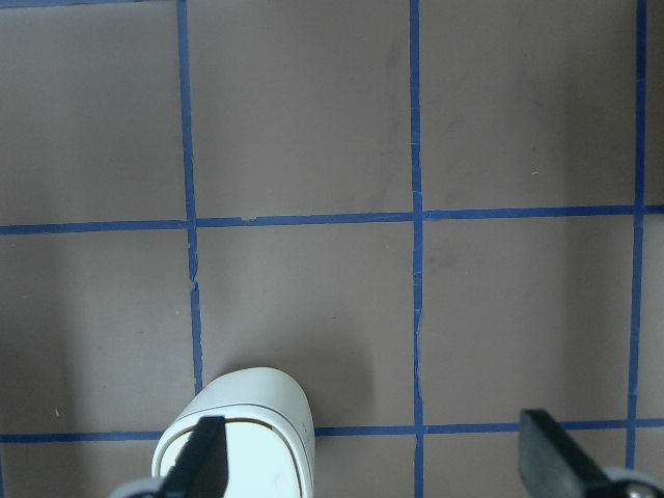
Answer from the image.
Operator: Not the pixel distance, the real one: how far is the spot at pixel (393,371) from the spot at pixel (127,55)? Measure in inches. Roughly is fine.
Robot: around 17 inches
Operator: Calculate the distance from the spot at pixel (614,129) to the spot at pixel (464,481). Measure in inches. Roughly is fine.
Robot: around 16 inches
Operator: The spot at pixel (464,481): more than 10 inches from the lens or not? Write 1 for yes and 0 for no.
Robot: 1
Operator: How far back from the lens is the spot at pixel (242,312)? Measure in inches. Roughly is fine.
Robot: around 21 inches
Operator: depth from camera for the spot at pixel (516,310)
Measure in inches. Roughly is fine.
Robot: around 20 inches
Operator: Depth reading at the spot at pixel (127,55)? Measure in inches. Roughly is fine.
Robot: around 19 inches
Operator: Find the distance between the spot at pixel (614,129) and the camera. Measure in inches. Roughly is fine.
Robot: around 20 inches
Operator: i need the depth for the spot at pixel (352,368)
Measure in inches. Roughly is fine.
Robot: around 21 inches
